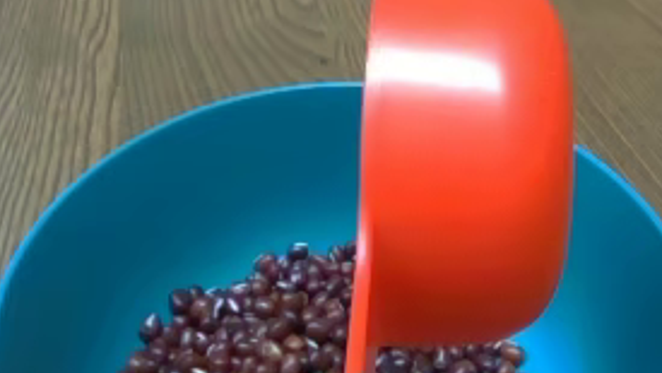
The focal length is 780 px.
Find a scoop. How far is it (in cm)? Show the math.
Position in the image: (468, 80)
Endpoints: (363, 173), (572, 188)
Size in pixels = √((572 - 363)² + (188 - 173)²) = 210 px
Actual size ≈ 2.9 cm
Distance from the camera = focal length × actual size / size in pixels = 780 × 2.9 / 210 = 10.8 cm
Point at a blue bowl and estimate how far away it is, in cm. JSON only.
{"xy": [222, 188], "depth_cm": 25.0}
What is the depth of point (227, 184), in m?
0.251
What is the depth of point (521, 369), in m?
0.240
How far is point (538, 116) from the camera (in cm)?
10.3
